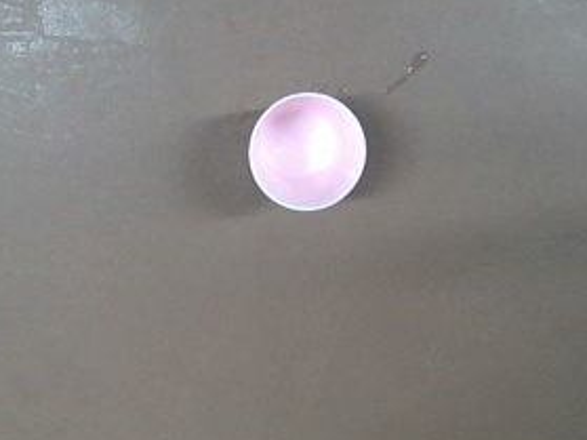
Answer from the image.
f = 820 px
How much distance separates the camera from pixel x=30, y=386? Around 0.633 m.
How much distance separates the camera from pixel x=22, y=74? Around 0.589 m.
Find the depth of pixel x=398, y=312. Around 0.645 m.
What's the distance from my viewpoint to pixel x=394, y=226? Around 0.632 m.
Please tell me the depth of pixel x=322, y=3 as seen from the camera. Around 0.598 m.
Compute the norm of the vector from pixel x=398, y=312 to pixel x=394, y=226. Around 0.068 m.
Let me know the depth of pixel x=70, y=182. Around 0.607 m.
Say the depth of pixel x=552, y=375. Around 0.664 m.
